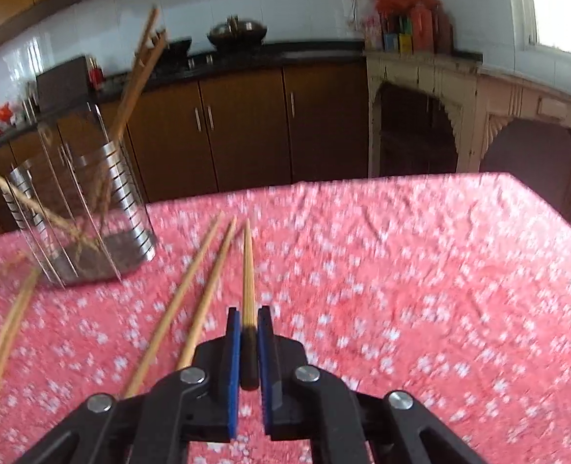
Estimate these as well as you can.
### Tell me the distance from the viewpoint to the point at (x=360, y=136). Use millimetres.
About 1461 mm.

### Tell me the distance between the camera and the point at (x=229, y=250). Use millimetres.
About 309 mm.

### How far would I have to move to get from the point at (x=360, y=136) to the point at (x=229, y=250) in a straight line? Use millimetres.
About 1335 mm.

